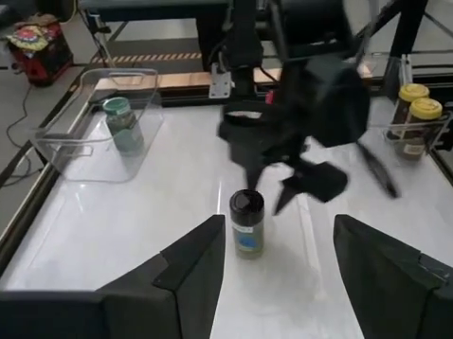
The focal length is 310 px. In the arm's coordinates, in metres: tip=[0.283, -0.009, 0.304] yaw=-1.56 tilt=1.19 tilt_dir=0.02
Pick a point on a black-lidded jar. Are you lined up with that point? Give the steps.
Black-lidded jar: at (247, 224)
Where the gripper would land if lowered vertically: below the image
Offset right in the image ≈ -0.022 m
Offset up in the image ≈ 0.173 m
Image right, in the arm's axes = (cos(yaw), sin(yaw)) = (cos(-1.56), sin(-1.56)) = (0.011, -1.000)
Image up, in the arm's axes = (-sin(yaw), cos(yaw)) = (1.000, 0.011)
Move = offset right × image right + offset up × image up = -0.022 × (0.011, -1.000) + 0.173 × (1.000, 0.011) = (0.173, 0.024) m
Target = tip + move = (0.283, -0.009) + (0.173, 0.024) = (0.456, 0.015) m
Distance to move = √(0.173² + 0.024²) = 0.175 m
Lined up (within 0.02 m)? 0.175 ≥ 0.02, so no
